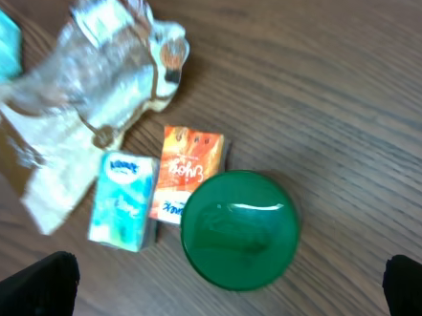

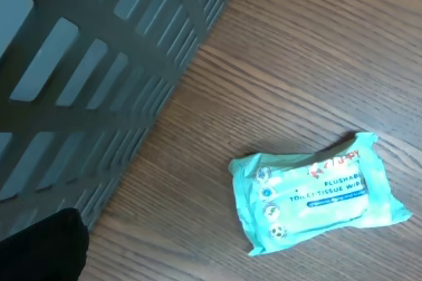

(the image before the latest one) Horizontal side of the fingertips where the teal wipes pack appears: left
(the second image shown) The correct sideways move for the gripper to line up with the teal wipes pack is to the right.
